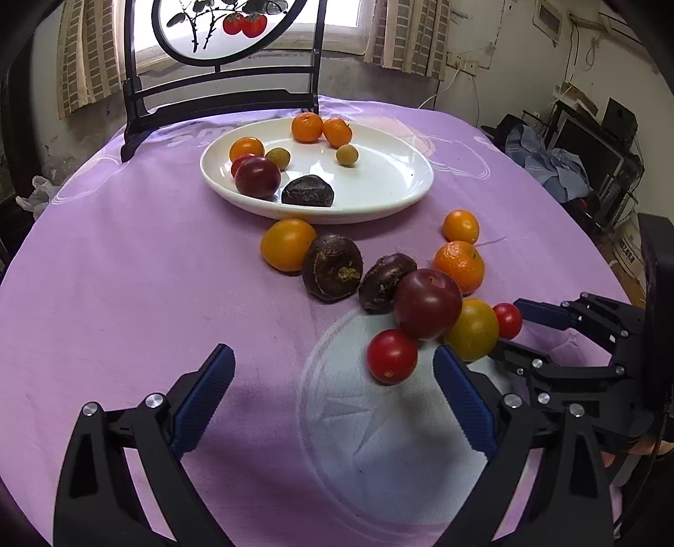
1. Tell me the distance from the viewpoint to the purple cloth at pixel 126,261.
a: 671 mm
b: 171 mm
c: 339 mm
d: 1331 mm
b
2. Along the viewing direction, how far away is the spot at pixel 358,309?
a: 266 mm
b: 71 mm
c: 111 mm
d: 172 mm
d
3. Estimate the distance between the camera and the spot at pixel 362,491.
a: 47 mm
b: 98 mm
b
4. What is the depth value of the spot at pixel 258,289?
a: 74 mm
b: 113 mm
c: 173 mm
c
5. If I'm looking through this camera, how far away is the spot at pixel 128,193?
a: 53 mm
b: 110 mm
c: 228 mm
c
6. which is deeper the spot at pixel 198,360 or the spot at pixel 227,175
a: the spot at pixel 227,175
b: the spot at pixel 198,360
a
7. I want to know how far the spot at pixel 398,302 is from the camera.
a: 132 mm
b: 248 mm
a
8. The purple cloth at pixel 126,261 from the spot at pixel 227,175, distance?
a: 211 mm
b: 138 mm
b
